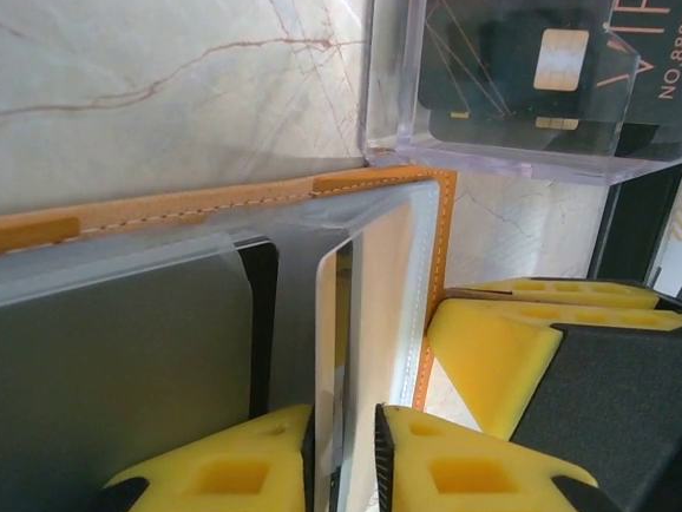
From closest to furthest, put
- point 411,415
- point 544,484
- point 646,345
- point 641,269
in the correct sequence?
point 544,484 < point 411,415 < point 646,345 < point 641,269

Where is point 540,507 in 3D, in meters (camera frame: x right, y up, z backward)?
(0.024, -0.031, -0.056)

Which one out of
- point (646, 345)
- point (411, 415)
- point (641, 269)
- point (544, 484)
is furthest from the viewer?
point (641, 269)

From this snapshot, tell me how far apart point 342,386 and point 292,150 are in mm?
47

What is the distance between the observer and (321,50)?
8.5 centimetres

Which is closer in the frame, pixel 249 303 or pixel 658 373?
pixel 249 303

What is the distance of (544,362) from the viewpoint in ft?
0.357

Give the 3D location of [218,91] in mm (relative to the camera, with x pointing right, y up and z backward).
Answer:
(-19, 25, -71)

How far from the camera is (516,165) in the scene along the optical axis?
0.100 meters

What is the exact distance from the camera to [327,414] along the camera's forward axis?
0.085 meters

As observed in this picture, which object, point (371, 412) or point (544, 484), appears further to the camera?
point (371, 412)

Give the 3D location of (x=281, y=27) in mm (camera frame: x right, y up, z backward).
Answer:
(-10, 38, -76)

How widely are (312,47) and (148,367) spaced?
60mm

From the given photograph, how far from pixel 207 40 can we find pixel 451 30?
52 millimetres

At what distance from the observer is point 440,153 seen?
0.102 metres

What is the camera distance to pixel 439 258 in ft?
0.458

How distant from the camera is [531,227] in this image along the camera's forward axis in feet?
0.724

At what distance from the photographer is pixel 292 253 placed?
78 mm

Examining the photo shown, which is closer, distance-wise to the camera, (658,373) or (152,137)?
(152,137)

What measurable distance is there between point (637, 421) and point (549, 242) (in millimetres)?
164

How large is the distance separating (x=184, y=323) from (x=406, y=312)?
6.8 cm

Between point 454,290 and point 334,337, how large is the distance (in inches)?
2.86

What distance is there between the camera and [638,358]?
103 millimetres
